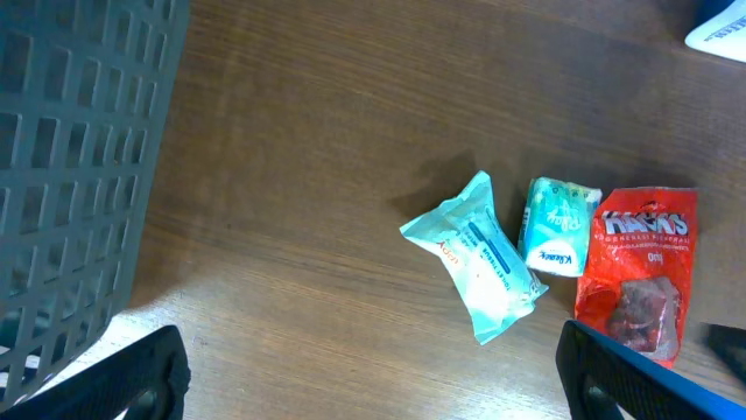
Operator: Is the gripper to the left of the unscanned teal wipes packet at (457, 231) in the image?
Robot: Yes.
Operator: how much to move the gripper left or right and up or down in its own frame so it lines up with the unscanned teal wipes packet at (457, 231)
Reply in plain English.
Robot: In the end effector's frame, pointing the fingers straight at the unscanned teal wipes packet at (457, 231) calls for a shift of 6.6 cm to the right and 7.6 cm down.
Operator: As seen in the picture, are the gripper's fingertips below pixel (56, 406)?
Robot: No.
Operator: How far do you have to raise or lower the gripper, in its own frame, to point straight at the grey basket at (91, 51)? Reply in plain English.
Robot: For the arm to point straight at the grey basket at (91, 51), its up/down shift in gripper coordinates is 6.0 cm up.
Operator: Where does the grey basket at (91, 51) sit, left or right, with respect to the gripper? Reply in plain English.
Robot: The side of the gripper that the grey basket at (91, 51) is on is the left.
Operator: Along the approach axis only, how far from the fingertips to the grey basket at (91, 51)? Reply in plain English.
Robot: The along-axis distance from the fingertips to the grey basket at (91, 51) works out to 16.5 cm.
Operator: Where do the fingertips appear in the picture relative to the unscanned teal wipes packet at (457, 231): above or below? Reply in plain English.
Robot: In the picture, the fingertips are below the unscanned teal wipes packet at (457, 231).
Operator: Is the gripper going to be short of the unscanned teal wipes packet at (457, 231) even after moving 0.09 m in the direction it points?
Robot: Yes.
